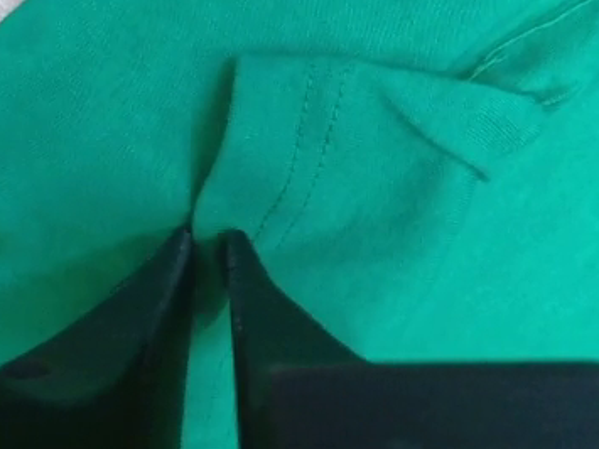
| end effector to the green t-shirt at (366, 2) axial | 4.0 cm |
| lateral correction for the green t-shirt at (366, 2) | Right |
